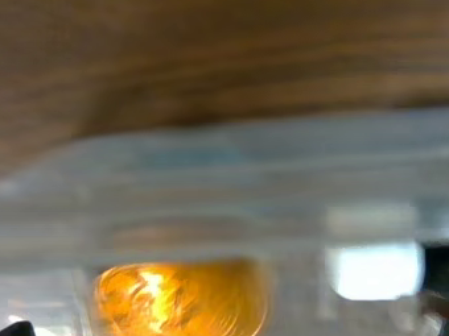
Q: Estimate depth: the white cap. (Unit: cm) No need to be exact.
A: roughly 12 centimetres
